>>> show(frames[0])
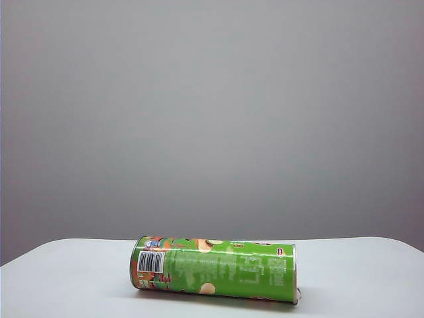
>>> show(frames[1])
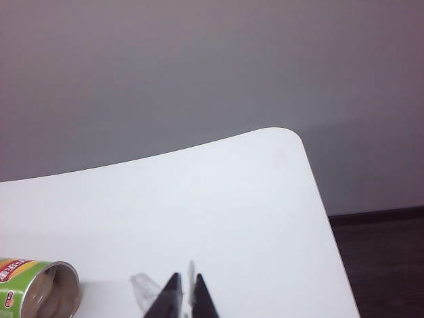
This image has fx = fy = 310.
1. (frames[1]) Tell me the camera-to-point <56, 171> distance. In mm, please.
1001 mm.
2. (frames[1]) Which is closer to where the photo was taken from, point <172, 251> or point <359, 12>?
Point <172, 251>.
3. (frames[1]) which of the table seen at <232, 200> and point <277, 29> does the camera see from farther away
Point <277, 29>.
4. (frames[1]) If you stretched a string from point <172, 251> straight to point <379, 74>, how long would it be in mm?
682 mm.
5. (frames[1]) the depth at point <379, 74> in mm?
749 mm.
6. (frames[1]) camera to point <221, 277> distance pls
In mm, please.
307 mm.
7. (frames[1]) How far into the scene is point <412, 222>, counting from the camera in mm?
1153 mm.
